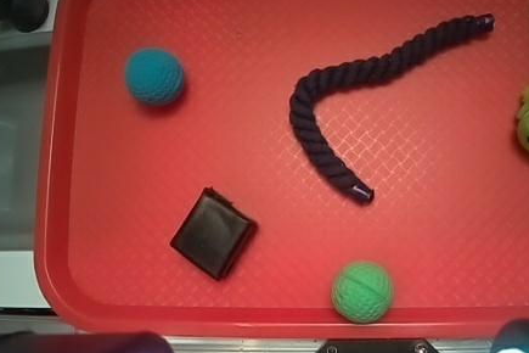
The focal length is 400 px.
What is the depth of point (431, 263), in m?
0.281
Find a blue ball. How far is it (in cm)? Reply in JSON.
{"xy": [155, 76], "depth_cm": 27.0}
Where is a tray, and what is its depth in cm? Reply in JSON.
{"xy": [437, 245], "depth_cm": 28.2}
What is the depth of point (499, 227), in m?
0.283
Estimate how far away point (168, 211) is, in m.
0.287
